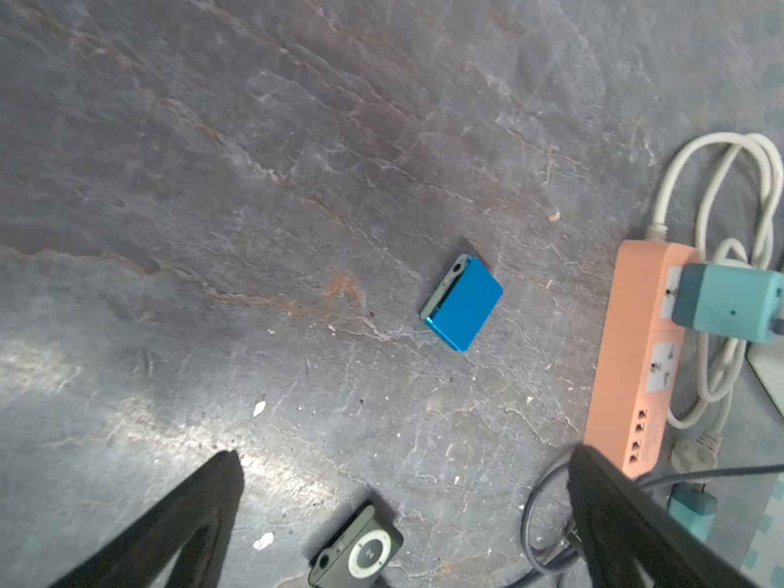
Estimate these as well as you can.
* **the teal adapter at (731, 299) lateral offset from the fingertips:** right by 8 in
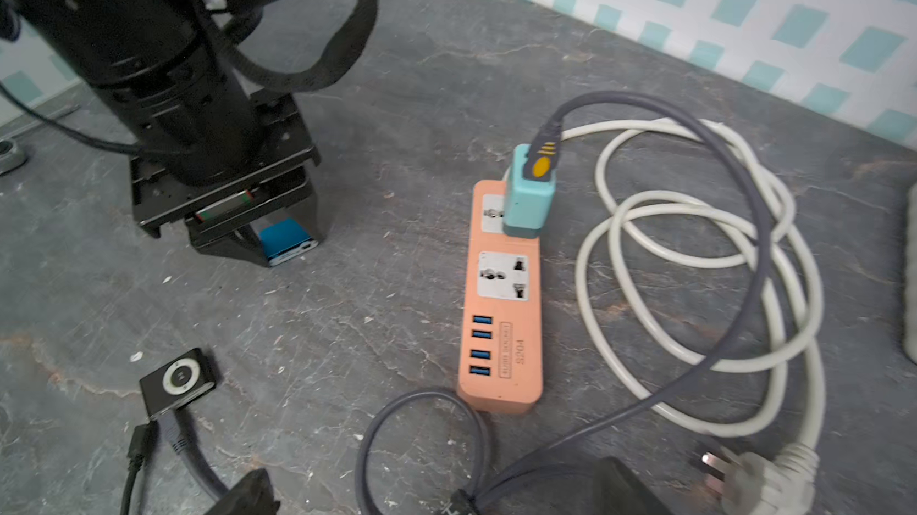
* **the orange power strip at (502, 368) lateral offset from the fingertips:** right by 2 in
